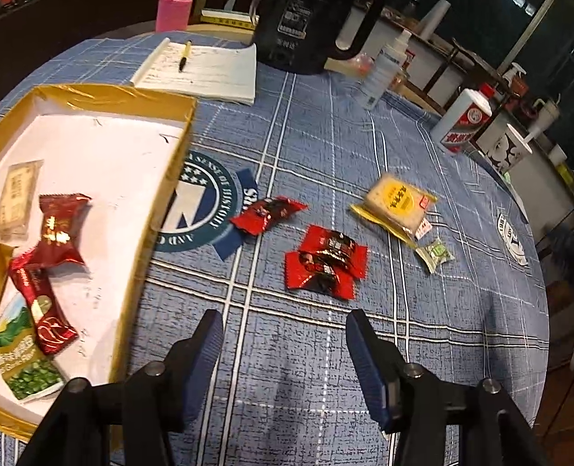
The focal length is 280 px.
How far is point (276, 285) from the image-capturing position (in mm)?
219

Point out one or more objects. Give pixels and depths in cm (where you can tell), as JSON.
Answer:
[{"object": "black kettle", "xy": [309, 25], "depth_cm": 37.5}, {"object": "yellow cracker pack", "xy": [395, 208], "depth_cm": 28.9}, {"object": "pen", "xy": [185, 58], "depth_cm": 35.9}, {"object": "single red packet", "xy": [268, 215], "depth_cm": 22.9}, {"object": "spray bottle", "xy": [383, 74], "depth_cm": 40.2}, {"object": "pink bottle", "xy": [175, 7]}]

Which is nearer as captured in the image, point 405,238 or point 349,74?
point 405,238

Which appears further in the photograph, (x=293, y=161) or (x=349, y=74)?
(x=349, y=74)

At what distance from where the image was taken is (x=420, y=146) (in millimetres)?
466

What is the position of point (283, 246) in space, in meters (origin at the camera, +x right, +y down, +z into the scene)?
(-0.003, 0.012, 0.243)

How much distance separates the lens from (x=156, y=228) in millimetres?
190

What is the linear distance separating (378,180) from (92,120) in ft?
1.188

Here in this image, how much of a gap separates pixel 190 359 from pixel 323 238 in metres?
0.183

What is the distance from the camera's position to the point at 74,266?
166 mm

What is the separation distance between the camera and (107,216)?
0.646ft

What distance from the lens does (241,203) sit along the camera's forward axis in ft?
0.830

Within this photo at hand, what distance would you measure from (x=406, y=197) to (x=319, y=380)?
0.732ft

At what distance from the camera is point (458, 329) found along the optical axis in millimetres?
262

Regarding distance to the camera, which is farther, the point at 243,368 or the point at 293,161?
the point at 293,161

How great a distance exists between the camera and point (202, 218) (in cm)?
23.0

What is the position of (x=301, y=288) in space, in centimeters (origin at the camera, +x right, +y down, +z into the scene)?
(1.2, 4.5, 22.4)

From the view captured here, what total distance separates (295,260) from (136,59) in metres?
0.415
